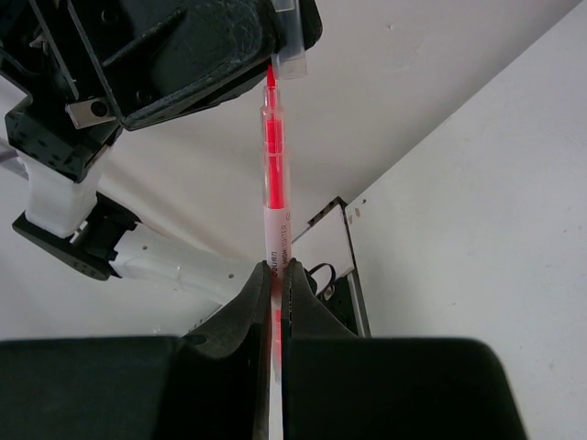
Query: More than 0.07 meters between the camera and the pink pen at 272,174? True or false?
Result: true
Query: Depth to point 342,206, please.
Result: Depth: 0.723 meters.
Query: Tell me: point 84,99 or point 429,304, which is nearer the camera?
Result: It's point 84,99.
Query: Tell me the distance from the camera to point 60,187.
Result: Its depth is about 0.335 meters.
Query: Which one is deeper in the image, point 570,329 or point 533,153?
Result: Point 533,153, by depth.
Query: Camera distance of point 299,130?
Result: About 0.669 meters.
